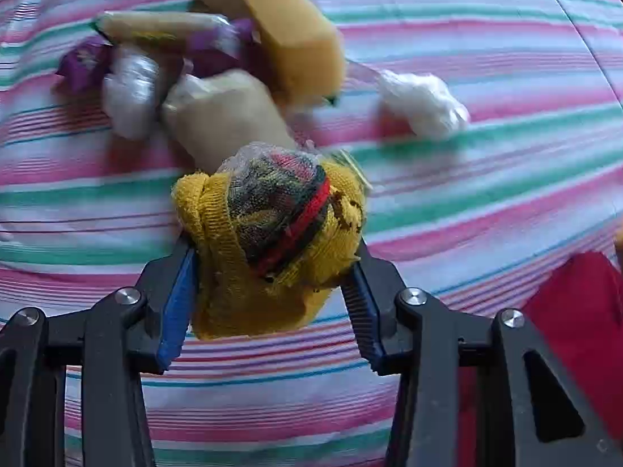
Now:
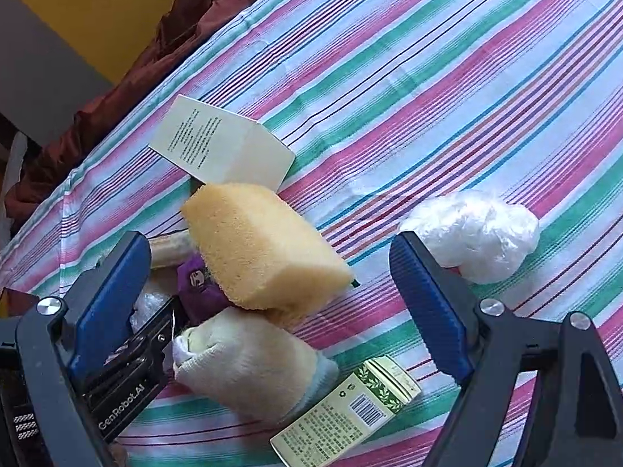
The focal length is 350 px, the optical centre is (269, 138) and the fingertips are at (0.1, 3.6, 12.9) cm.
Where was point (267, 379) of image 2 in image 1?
[261, 131]
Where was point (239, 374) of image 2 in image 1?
[242, 118]
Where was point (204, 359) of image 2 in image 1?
[220, 95]
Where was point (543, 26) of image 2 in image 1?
[500, 33]
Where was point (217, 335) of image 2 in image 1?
[237, 79]
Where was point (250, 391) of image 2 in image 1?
[241, 139]
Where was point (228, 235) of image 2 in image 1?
[283, 5]
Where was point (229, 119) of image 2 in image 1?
out of view
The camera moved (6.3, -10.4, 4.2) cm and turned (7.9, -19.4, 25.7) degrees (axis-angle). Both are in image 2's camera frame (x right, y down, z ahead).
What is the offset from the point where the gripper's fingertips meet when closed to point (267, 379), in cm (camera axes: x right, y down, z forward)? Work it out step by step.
In image 1: (261, 131)
Lens distortion: too large to triangulate
Estimated depth ≈ 13.9 cm
Right of the camera ≈ -0.1 cm
Down from the camera ≈ 11.6 cm
Offset = (right, down, depth) − fingertips = (-0.1, 11.6, 13.9) − (0.1, 3.6, 12.9) = (-0.2, 8.0, 1.0) cm
Is that point where the fingertips would close? no
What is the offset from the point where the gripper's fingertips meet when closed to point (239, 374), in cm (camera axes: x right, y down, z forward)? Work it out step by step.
In image 1: (242, 118)
Lens distortion: too large to triangulate
Estimated depth ≈ 13.9 cm
Right of the camera ≈ -1.4 cm
Down from the camera ≈ 11.3 cm
Offset = (right, down, depth) − fingertips = (-1.4, 11.3, 13.9) − (0.1, 3.6, 12.9) = (-1.5, 7.7, 1.0) cm
Is that point where the fingertips would close? no
